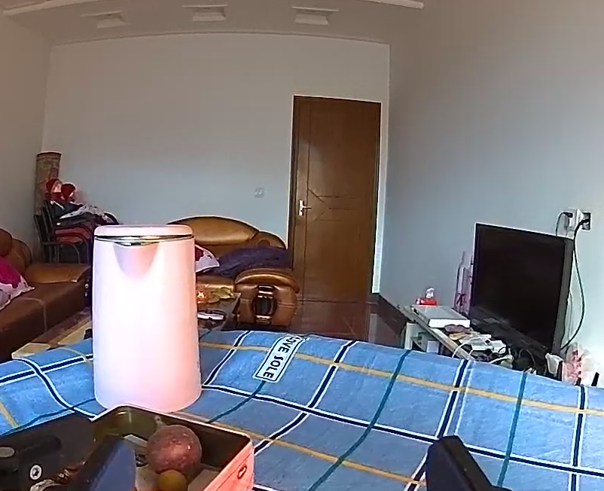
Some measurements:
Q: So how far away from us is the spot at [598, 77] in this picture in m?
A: 1.49 m
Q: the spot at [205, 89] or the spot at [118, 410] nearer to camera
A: the spot at [118, 410]
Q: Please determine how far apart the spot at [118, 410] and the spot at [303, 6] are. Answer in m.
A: 4.13 m
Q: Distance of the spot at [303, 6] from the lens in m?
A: 3.81 m
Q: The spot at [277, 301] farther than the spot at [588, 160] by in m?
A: 1.92 m
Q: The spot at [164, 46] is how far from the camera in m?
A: 4.33 m
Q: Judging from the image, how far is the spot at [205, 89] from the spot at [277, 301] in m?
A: 2.33 m
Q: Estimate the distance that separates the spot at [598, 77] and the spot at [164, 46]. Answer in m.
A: 4.06 m
